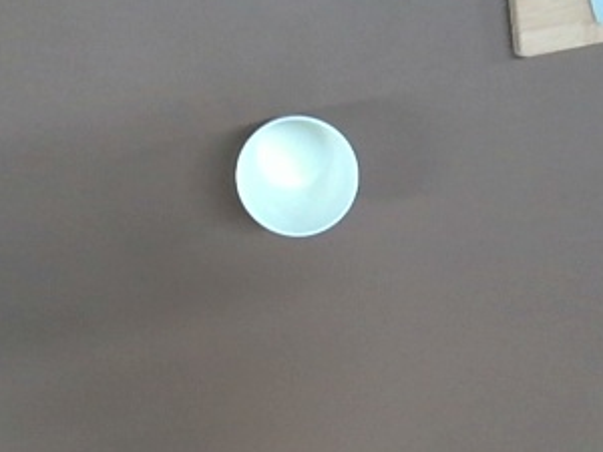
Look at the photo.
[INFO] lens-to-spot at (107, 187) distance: 56.8 centimeters
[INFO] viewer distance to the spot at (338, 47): 54.9 centimeters
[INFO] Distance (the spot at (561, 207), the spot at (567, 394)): 15.9 centimeters
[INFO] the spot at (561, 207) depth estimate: 58.8 centimeters
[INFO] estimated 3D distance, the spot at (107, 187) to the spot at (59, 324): 11.7 centimeters
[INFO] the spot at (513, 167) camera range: 57.8 centimeters
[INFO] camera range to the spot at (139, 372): 61.0 centimeters
